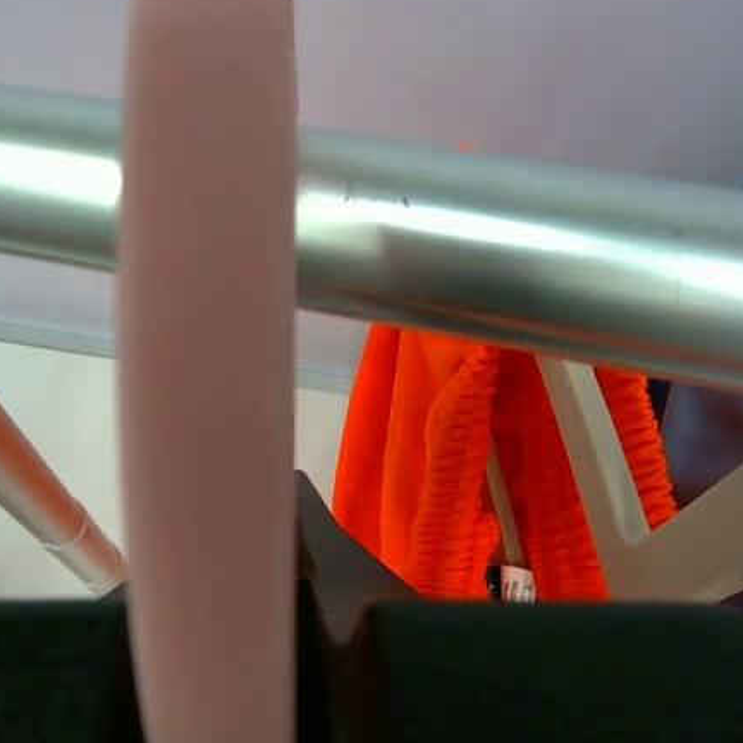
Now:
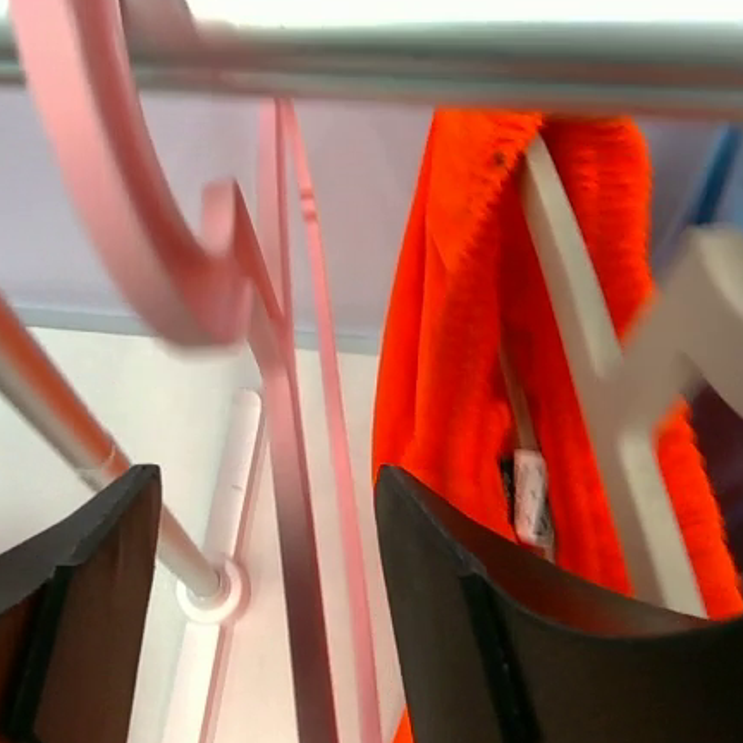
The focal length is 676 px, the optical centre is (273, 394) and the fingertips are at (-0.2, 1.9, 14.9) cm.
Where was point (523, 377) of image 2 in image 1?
[509, 482]
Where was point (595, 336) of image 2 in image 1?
[619, 495]
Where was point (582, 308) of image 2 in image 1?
[604, 467]
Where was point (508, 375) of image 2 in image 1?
[496, 482]
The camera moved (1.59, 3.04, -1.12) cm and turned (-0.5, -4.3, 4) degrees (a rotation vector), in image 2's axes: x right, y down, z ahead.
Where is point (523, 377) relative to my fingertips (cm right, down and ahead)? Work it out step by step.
Match in image 1: (509, 482)
Lens distortion: small
Corrected for the turn = (509, 482) rotated by (0.5, 4.3, -4) degrees = (573, 460)
Disparity in y = 460 − 377 = 83 px
Pixels from centre = 460 − 394 = 66 px
Depth = (focal length × move down − pixels from centre × move ahead) / disparity = (676 × 3.04 − 66 × (-1.12)) / 83 = (2055.04 − (-73.92)) / 83 = 2128.96 / 83 = 25.7 cm
Right of the camera = (x − centre x) × depth / focal length = (523 − 273) × 25.7 / 676 = 9.5 cm
Down from the camera = (y − centre y) × depth / focal length = (377 − 394) × 25.7 / 676 = -0.6 cm
From the fingertips = (right, down, depth) − fingertips = (9.5, -0.6, 25.7) − (-0.2, 1.9, 14.9) = (9.7, -2.5, 10.8) cm
Between the fingers? no
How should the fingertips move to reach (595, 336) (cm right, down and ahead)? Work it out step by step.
Match in image 1: (619, 495)
Lens distortion: small
Corrected for the turn = (619, 495) rotated by (0.5, 4.3, -4) degrees = (692, 466)
Disparity in y = 466 − 336 = 130 px
Pixels from centre = 466 − 394 = 72 px
Depth = (focal length × move down − pixels from centre × move ahead) / disparity = (676 × 3.04 − 72 × (-1.12)) / 130 = (2055.04 − (-80.64)) / 130 = 2135.68 / 130 = 16.4 cm
Right of the camera = (x − centre x) × depth / focal length = (595 − 273) × 16.4 / 676 = 7.8 cm
Down from the camera = (y − centre y) × depth / focal length = (336 − 394) × 16.4 / 676 = -1.4 cm
From the fingertips = (right, down, depth) − fingertips = (7.8, -1.4, 16.4) − (-0.2, 1.9, 14.9) = (8.0, -3.3, 1.5) cm
Between the fingers? no
